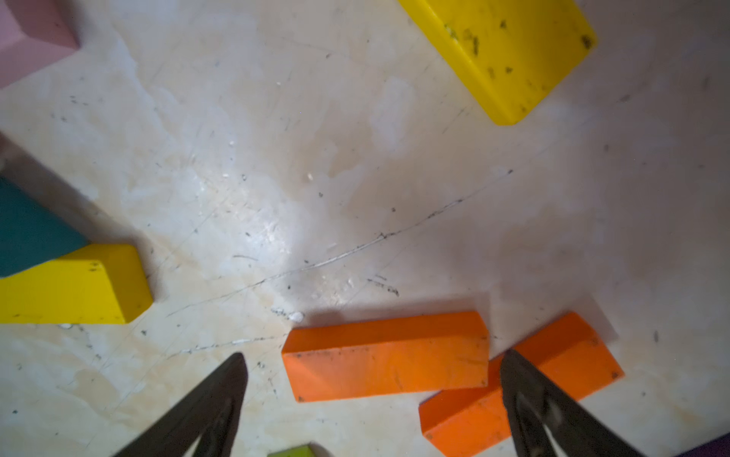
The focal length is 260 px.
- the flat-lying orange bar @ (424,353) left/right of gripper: right
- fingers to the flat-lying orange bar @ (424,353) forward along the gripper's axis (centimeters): 1.4
